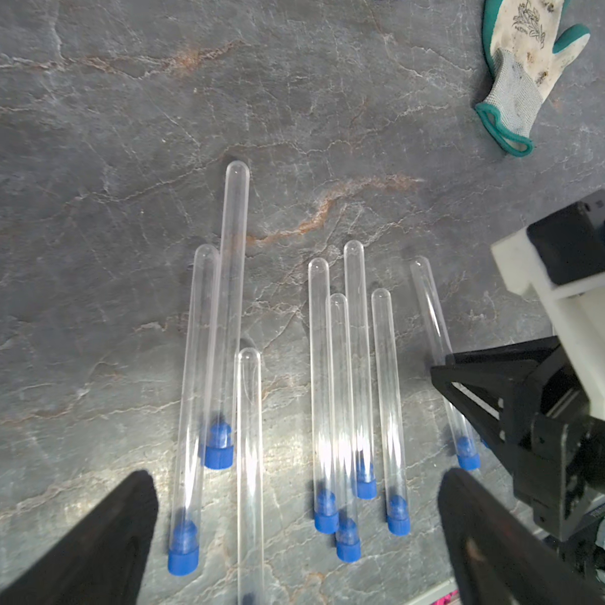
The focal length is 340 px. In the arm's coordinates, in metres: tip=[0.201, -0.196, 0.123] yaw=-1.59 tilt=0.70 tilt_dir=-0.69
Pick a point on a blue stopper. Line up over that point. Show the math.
Blue stopper: pixel (217, 457)
Where the gripper would land: (204, 408)
Gap right in the image ≈ 0.005 m
Gap up in the image ≈ -0.024 m
Image right, in the arm's axes = (cos(yaw), sin(yaw)) = (cos(-1.59), sin(-1.59)) = (-0.019, -1.000)
Image up, in the arm's axes = (-sin(yaw), cos(yaw)) = (1.000, -0.019)
Move = gap right · image right + gap up · image up = 0.005 · (-0.019, -1.000) + (-0.024) · (1.000, -0.019) = (-0.024, -0.005) m
New position = tip + move = (0.201, -0.196) + (-0.024, -0.005) = (0.177, -0.201) m
Length of the move = √((-0.024)² + (-0.005)²) = 0.025 m
Already lined up (within 0.02 m)? 0.025 ≥ 0.02, so no
